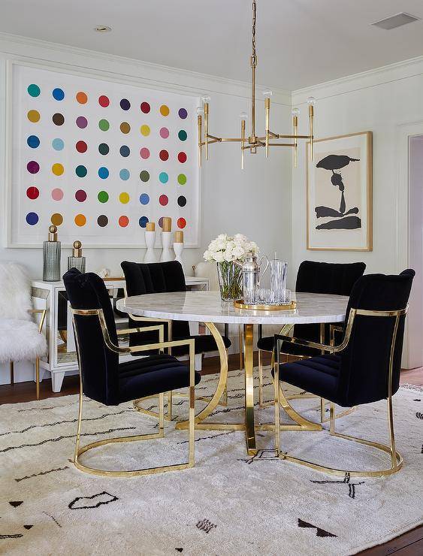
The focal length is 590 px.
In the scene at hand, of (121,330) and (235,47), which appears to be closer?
(121,330)

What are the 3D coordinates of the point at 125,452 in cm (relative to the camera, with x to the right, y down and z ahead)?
(-43, 87, 297)

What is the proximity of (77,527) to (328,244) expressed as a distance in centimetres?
407

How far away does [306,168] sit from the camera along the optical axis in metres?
5.89

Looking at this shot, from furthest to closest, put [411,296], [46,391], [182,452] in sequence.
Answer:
[411,296] → [46,391] → [182,452]

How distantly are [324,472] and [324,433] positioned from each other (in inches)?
22.9

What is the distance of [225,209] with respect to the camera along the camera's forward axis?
5637 mm

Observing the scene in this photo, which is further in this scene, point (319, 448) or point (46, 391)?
point (46, 391)

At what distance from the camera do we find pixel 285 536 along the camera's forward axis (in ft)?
7.00

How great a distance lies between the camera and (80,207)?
186 inches

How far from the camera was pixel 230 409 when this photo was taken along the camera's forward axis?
373cm

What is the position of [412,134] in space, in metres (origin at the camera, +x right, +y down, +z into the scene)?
(1.68, -1.20, 4.97)

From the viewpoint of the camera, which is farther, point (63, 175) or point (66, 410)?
point (63, 175)

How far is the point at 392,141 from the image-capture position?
5129mm

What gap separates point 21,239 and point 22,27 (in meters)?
1.50

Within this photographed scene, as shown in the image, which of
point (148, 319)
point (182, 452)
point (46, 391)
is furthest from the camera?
point (46, 391)

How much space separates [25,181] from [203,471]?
273cm

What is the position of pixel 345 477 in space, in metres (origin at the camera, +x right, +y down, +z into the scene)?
(0.60, 0.90, 2.68)

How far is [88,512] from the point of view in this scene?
7.58 ft

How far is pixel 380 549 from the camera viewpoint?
208 centimetres

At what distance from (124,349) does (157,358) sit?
0.49 meters

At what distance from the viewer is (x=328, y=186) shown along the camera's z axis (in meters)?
5.66

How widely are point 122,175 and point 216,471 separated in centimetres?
293
